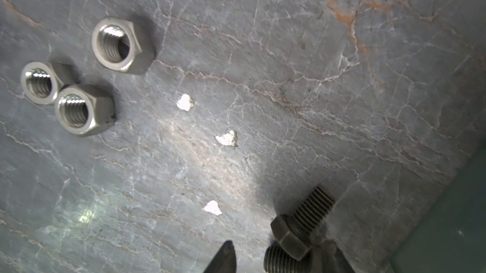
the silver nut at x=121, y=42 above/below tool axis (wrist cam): Up by 7.9 cm.
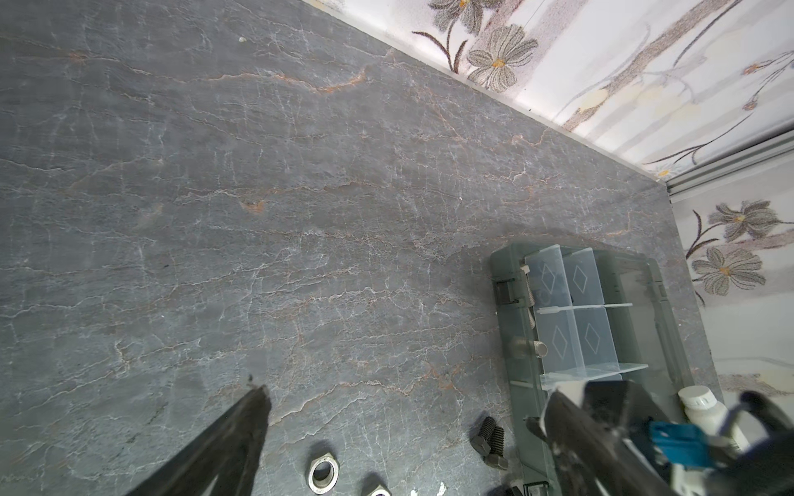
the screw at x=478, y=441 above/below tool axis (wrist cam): Down by 19.8 cm.
